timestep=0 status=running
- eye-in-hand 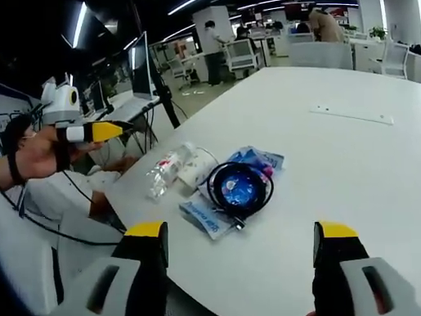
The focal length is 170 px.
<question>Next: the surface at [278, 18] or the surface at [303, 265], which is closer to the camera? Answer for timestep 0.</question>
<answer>In the depth comparison of the surface at [278, 18] and the surface at [303, 265], the closer one is the surface at [303, 265].</answer>
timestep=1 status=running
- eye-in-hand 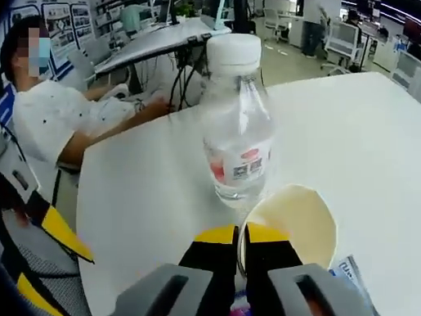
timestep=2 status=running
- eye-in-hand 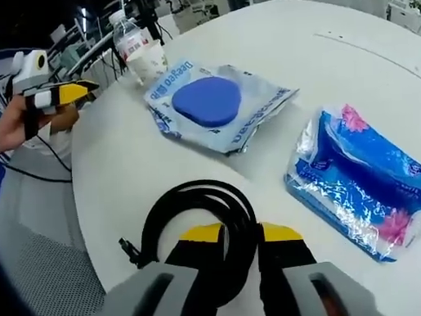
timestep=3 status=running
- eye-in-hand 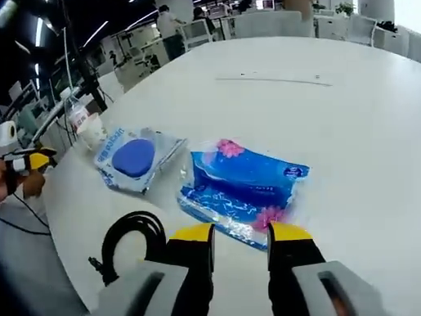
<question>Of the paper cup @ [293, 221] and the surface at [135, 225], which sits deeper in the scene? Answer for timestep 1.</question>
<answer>Seen from the camera, of the paper cup @ [293, 221] and the surface at [135, 225] the further one is the surface at [135, 225].</answer>
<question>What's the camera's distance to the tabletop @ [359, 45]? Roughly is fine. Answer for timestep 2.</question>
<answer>The distance between the lens and the tabletop @ [359, 45] is 20 centimeters.</answer>
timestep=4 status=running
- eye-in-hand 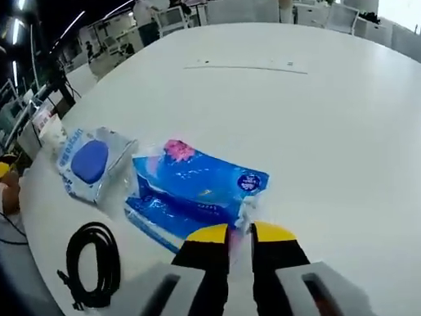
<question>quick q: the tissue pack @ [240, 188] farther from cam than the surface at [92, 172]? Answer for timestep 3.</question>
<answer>nope</answer>
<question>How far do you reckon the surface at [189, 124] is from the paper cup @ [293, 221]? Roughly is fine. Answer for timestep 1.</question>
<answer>The 3D distance between the surface at [189, 124] and the paper cup @ [293, 221] comes to 25 centimeters.</answer>
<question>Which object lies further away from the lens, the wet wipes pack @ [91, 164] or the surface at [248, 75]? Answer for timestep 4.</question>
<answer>Of the wet wipes pack @ [91, 164] and the surface at [248, 75], the one with the larger depth is the surface at [248, 75].</answer>
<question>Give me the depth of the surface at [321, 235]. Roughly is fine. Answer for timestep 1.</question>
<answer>Along the camera's viewing axis, the surface at [321, 235] is 10 centimeters out.</answer>
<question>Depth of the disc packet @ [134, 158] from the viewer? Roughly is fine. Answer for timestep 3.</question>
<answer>The disc packet @ [134, 158] is at a depth of 28 centimeters.</answer>
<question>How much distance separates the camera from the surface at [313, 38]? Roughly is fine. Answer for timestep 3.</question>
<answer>The surface at [313, 38] appears at a camera distance of 61 centimeters.</answer>
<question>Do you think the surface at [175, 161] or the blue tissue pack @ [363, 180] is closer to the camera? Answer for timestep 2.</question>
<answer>Comparing the surface at [175, 161] and the blue tissue pack @ [363, 180], the smaller distance from the camera belongs to the blue tissue pack @ [363, 180].</answer>
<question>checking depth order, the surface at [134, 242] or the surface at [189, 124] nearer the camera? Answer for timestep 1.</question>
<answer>When the surface at [134, 242] and the surface at [189, 124] are compared by distance to the camera, the closer is the surface at [134, 242].</answer>
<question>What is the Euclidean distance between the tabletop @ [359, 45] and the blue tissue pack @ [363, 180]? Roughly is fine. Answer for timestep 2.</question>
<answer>Between the tabletop @ [359, 45] and the blue tissue pack @ [363, 180], the distance is 33 centimeters.</answer>
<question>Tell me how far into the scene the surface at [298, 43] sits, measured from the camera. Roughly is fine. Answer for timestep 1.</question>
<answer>The camera is separated from the surface at [298, 43] by 281 centimeters.</answer>
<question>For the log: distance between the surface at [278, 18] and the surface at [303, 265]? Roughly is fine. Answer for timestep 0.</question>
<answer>The vector from the surface at [278, 18] to the surface at [303, 265] has a length of 642 centimeters.</answer>
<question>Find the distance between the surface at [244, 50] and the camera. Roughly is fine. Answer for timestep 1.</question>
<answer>The distance from the camera to the surface at [244, 50] is 8 centimeters.</answer>
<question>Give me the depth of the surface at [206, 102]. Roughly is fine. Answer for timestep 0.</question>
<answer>Along the camera's viewing axis, the surface at [206, 102] is 295 centimeters out.</answer>
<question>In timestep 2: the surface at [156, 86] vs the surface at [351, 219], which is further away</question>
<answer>Comparing the surface at [351, 219] and the surface at [156, 86], the more distant object is the surface at [156, 86].</answer>
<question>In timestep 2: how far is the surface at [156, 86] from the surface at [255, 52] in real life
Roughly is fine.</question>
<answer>The distance of the surface at [255, 52] from the surface at [156, 86] is about 19 centimeters.</answer>
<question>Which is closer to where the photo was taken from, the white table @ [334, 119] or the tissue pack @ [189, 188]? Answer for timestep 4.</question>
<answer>Of the white table @ [334, 119] and the tissue pack @ [189, 188], the shallower in depth is the tissue pack.</answer>
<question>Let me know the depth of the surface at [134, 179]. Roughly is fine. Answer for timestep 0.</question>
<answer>Measured from the camera, the surface at [134, 179] is 50 centimeters away.</answer>
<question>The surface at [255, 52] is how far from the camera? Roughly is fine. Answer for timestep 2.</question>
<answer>Looking through the camera, the surface at [255, 52] is about 27 centimeters away.</answer>
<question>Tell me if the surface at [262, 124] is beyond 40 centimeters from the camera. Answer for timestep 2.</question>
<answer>nope</answer>
